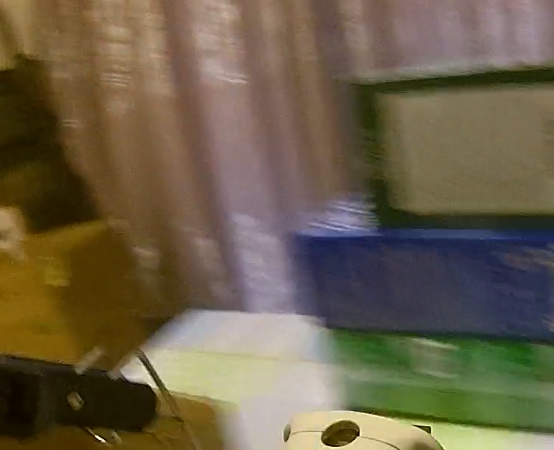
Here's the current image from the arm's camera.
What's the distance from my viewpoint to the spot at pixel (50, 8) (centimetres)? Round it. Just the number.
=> 191
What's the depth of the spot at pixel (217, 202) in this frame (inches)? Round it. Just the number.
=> 72
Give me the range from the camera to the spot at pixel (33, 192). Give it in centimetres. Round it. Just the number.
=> 194
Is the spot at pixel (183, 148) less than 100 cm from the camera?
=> No.
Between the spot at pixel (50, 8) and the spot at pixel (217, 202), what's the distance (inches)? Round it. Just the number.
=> 40
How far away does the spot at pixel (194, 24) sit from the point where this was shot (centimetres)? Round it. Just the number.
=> 165
